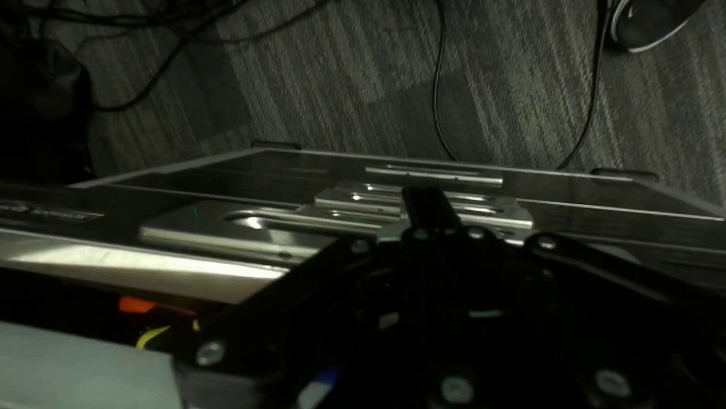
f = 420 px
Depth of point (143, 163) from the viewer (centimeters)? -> 119.5 centimeters.
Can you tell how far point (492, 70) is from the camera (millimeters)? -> 921 millimeters.
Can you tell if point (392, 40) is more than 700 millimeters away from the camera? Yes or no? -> Yes.
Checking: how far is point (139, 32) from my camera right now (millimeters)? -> 1114 millimeters.
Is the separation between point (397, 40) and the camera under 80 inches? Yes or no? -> Yes.
